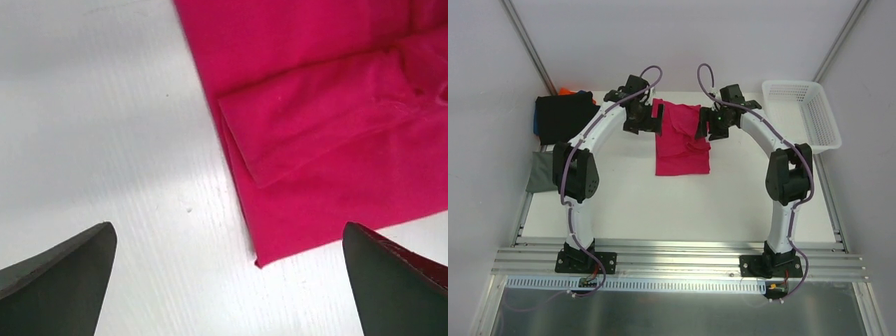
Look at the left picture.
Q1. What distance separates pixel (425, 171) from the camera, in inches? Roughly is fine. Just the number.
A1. 11

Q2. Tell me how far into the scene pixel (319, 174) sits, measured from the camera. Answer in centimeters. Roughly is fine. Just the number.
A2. 28

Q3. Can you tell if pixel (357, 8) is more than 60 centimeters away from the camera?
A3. no

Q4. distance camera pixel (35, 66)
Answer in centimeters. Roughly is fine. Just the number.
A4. 23

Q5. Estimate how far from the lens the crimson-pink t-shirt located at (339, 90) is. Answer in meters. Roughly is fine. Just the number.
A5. 0.26

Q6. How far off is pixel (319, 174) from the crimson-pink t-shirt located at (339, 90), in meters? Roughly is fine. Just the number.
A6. 0.06

